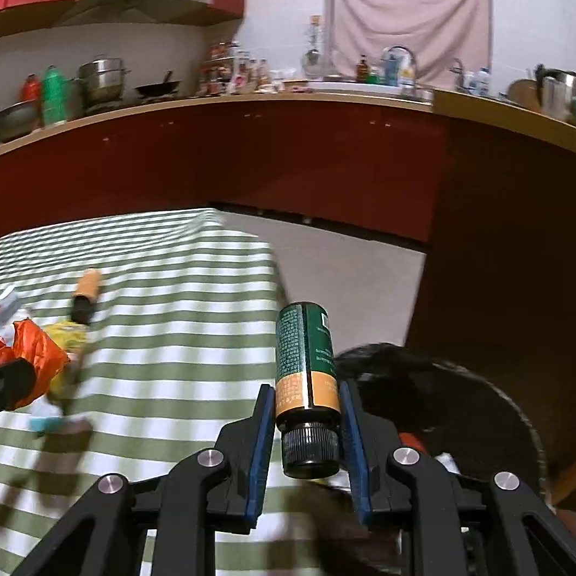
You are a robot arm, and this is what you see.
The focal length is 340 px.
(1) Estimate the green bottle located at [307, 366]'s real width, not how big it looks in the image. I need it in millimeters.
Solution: Width-wise, the green bottle located at [307, 366] comes in at 22 mm.
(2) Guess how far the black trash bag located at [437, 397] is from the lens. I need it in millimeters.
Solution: The black trash bag located at [437, 397] sits 313 mm from the camera.
